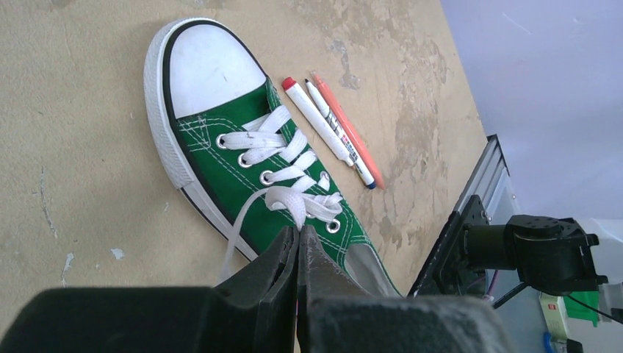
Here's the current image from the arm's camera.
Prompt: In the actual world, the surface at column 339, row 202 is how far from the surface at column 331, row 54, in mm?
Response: ~194 mm

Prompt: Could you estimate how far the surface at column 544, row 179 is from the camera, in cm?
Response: About 64 cm.

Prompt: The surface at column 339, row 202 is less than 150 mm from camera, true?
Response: No

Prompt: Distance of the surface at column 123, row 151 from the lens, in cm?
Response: Roughly 18 cm from the viewpoint.

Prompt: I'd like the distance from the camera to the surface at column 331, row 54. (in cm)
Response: Approximately 33 cm.

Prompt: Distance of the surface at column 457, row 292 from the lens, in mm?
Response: Roughly 426 mm from the viewpoint.

